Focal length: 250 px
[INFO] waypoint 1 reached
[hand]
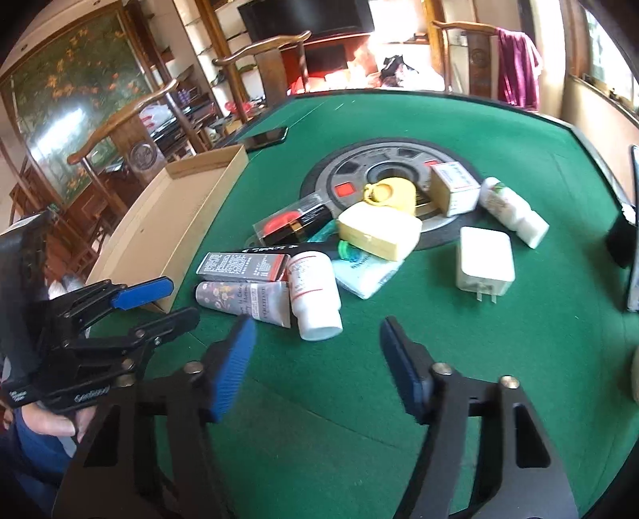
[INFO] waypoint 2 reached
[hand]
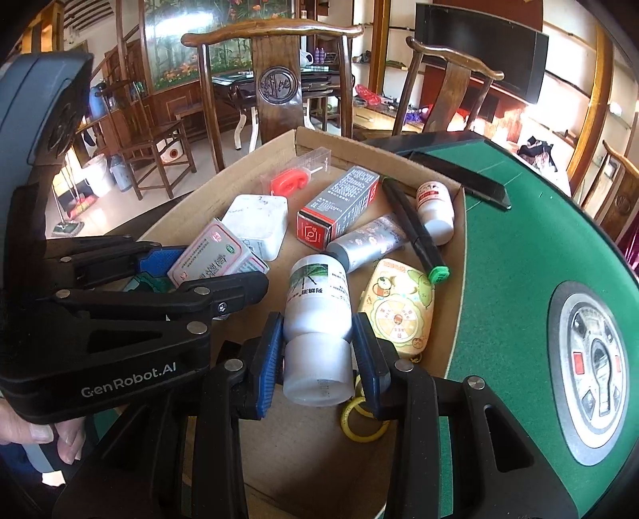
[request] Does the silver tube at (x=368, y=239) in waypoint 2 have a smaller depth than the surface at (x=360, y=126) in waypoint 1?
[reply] Yes
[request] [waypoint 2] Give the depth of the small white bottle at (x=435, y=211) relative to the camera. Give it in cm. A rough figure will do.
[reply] 19 cm
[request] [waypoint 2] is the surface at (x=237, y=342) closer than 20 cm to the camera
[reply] Yes
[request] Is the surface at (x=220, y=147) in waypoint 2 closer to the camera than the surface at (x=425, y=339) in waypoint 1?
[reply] No
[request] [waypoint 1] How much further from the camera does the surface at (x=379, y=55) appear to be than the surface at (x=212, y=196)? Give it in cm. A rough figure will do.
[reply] 121 cm
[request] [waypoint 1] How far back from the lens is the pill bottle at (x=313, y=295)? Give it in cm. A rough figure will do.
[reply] 17 cm
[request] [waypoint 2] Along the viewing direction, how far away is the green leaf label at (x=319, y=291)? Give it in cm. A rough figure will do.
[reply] 11 cm
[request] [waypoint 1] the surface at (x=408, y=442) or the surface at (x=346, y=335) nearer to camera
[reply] The surface at (x=408, y=442)
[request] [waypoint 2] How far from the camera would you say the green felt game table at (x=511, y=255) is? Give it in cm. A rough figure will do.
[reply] 21 cm
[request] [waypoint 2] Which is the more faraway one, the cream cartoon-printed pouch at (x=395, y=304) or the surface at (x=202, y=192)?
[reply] The surface at (x=202, y=192)
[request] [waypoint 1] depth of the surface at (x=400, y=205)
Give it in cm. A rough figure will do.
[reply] 21 cm
